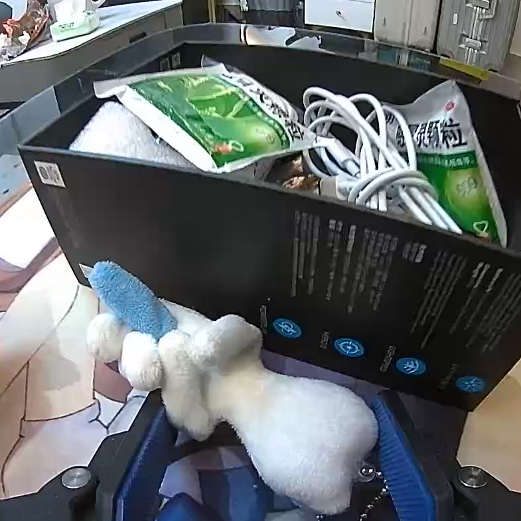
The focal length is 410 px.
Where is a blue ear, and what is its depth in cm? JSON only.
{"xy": [119, 289], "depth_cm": 11.8}
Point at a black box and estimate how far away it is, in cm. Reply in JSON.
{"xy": [392, 301], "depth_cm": 10.7}
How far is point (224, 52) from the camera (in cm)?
18.0
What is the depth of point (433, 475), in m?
0.076
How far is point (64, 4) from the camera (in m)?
0.813
